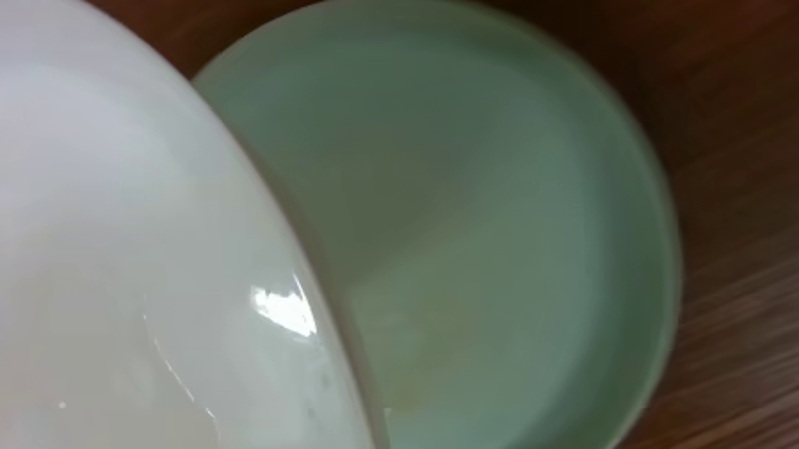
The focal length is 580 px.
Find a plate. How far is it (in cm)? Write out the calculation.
Location: (451, 146)
Opposite edges: (344, 296), (642, 135)
Apparent size = √((642 - 344)² + (296 - 135)²) = 339 px
True size ≈ 11.8 cm
Distance = focal length × true size / apparent size = 580 × 11.8 / 339 = 20.2 cm
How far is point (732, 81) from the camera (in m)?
0.188
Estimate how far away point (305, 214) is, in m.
0.216
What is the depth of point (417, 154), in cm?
20.6
